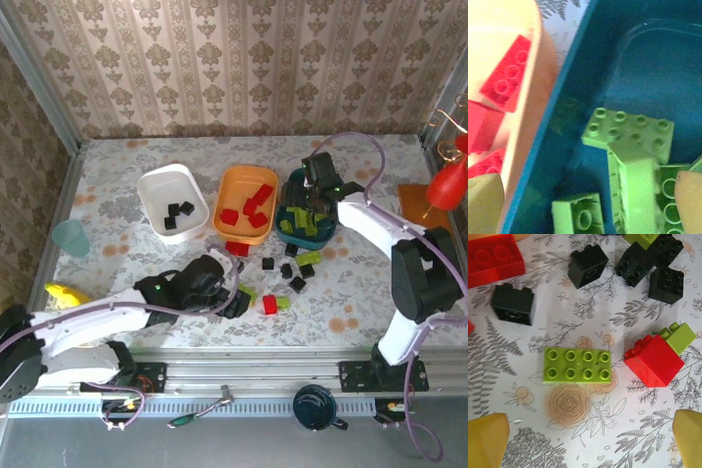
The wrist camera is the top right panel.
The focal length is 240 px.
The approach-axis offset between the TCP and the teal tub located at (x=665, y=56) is 13.0 cm.
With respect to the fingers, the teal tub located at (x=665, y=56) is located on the right.
